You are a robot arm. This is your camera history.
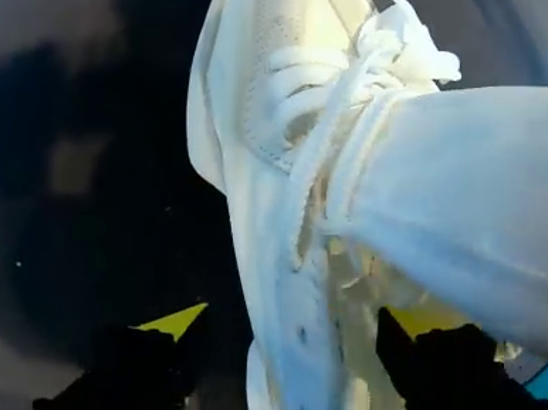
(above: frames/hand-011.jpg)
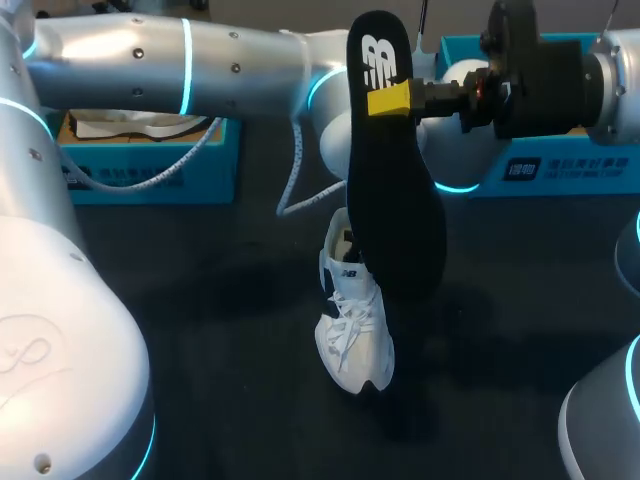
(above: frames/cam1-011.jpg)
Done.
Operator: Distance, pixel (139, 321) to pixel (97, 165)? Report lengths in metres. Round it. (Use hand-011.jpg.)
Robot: approx. 0.09 m
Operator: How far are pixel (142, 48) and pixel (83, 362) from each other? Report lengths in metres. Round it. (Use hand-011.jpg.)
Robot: approx. 0.18 m
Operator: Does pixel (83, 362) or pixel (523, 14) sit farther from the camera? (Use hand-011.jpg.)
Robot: pixel (523, 14)
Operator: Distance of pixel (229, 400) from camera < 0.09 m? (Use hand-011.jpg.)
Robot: no
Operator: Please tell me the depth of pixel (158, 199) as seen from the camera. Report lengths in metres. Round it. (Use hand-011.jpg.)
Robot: approx. 0.15 m
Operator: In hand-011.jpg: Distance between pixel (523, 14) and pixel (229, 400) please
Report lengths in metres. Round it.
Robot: approx. 0.50 m
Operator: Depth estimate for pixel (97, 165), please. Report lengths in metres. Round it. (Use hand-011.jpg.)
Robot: approx. 0.14 m
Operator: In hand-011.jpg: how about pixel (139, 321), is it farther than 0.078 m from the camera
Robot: yes
